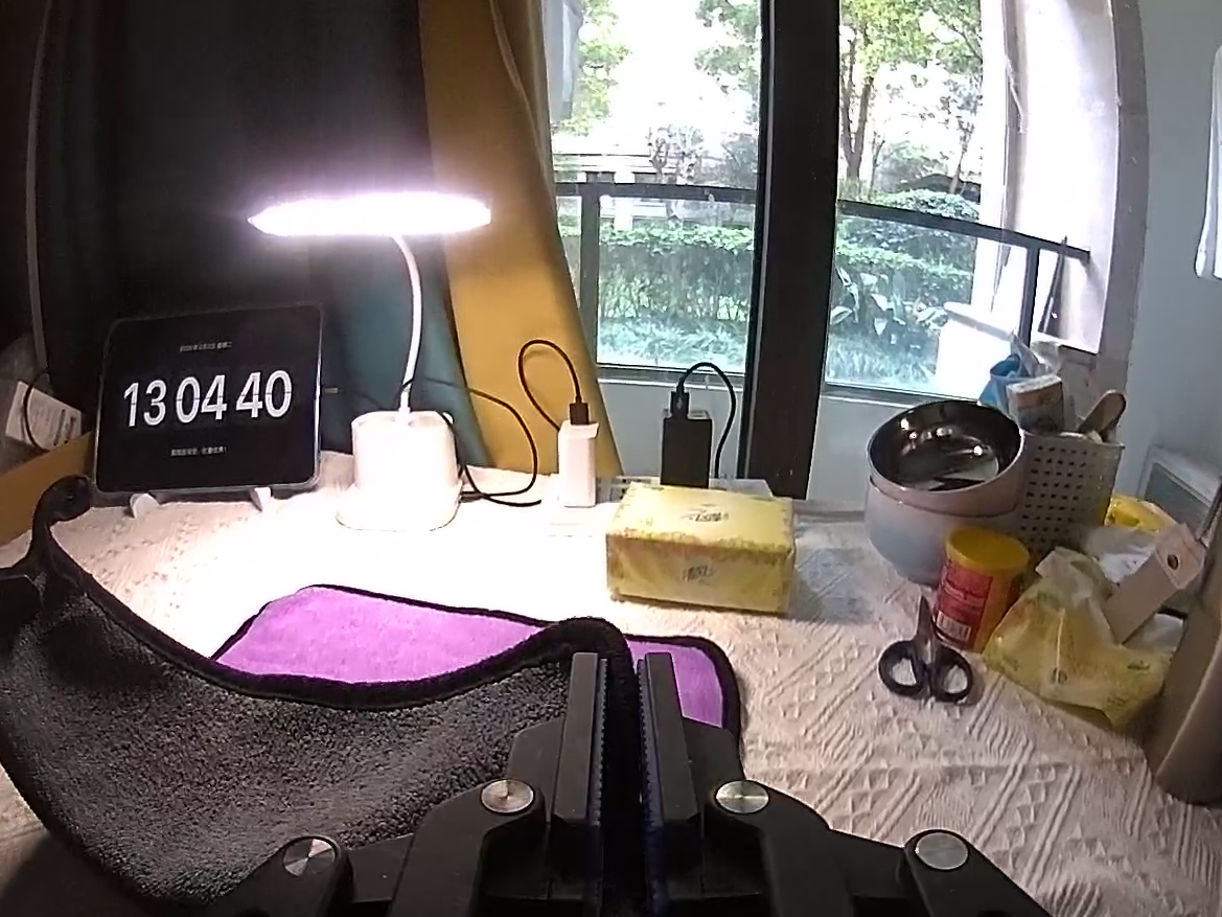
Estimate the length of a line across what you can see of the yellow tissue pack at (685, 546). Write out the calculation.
Actual size ≈ 11.8 cm
Edge pixels: (606, 539), (794, 557)
Size in pixels = √((794 − 606)² + (557 − 539)²) = 189 px
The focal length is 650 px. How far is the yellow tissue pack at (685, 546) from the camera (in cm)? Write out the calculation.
Depth = focal length × actual size / size in pixels = 650 × 11.8 / 189 = 40.6 cm
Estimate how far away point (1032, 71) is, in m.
1.771
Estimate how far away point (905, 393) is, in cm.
239.1
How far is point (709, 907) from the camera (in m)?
0.063
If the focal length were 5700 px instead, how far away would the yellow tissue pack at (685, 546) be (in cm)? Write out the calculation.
Depth = focal length × actual size / size in pixels = 5700 × 11.8 / 189 = 355.9 cm
